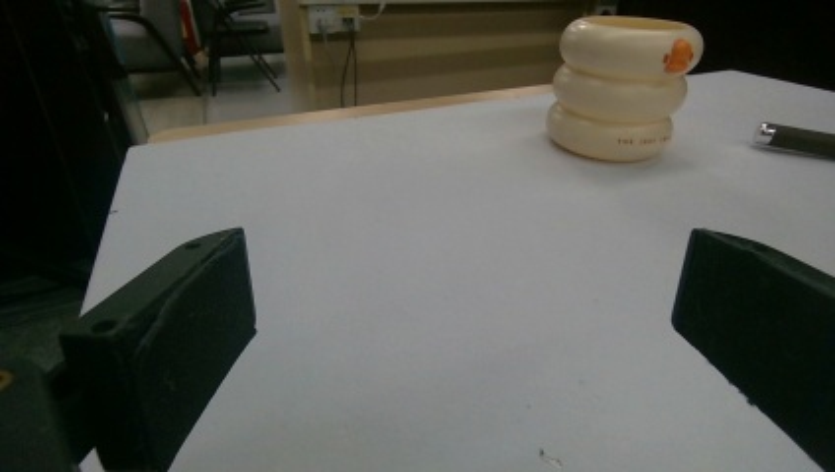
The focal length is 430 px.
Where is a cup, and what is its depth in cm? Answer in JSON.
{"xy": [623, 89], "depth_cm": 31.8}
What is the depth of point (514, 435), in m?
0.15
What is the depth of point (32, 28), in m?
1.05
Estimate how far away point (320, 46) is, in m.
1.47
